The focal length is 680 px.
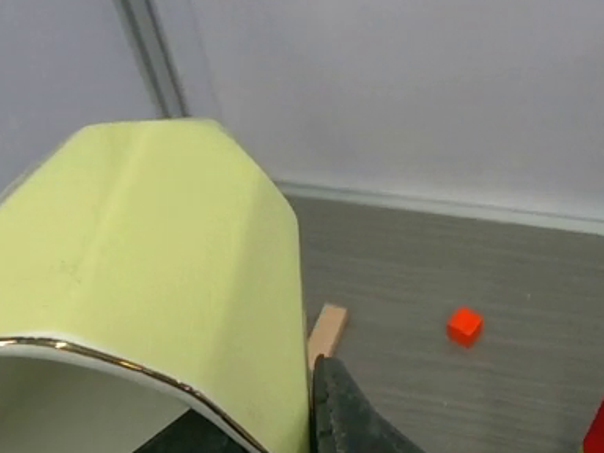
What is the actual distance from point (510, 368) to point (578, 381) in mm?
61

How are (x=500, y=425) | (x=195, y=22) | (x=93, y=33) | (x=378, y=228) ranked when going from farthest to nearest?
(x=378, y=228) > (x=195, y=22) > (x=93, y=33) > (x=500, y=425)

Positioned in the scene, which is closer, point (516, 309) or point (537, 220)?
point (516, 309)

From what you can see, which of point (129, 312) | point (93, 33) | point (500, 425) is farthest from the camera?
point (93, 33)

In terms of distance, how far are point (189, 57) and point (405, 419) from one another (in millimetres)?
435

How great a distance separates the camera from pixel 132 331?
88mm

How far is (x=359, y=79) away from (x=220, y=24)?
0.490 feet

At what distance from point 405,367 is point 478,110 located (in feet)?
0.867

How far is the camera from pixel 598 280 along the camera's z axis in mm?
688

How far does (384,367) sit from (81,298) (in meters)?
0.592

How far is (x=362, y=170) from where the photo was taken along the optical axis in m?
0.799

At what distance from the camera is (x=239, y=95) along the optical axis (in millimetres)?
765

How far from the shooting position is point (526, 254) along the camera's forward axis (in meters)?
0.722

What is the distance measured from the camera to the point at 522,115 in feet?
2.217

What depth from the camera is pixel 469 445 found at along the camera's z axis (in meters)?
0.593

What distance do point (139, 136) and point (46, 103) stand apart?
0.511 metres

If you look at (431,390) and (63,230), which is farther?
(431,390)

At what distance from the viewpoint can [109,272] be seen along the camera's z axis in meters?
0.094

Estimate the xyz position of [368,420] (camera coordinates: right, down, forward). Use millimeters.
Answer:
(10, 30, 101)

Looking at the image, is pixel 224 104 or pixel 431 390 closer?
pixel 431 390

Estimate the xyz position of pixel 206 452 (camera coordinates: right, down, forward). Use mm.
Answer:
(-13, 30, 87)

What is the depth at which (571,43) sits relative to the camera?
0.607m

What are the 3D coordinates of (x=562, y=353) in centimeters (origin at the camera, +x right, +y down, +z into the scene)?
(24.8, 12.1, 64.1)
